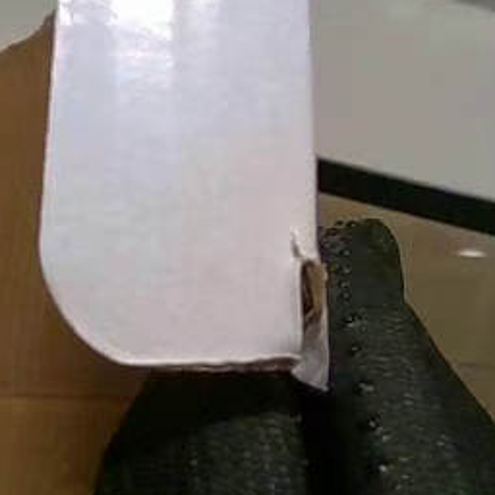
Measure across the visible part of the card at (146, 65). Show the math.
Real size ≈ 2.5 cm
Endpoints: (53, 65), (310, 65)
Size in the image = 310 − 53 = 257 px
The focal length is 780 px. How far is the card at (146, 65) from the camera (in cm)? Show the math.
Depth = focal length × real size ÷ size in the image = 780 × 2.5 ÷ 257 = 7.6 cm
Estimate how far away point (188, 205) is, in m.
0.067
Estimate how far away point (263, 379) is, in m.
0.065
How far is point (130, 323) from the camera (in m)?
0.062
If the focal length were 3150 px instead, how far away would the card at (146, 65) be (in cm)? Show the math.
Depth = focal length × real size ÷ size in the image = 3150 × 2.5 ÷ 257 = 30.6 cm
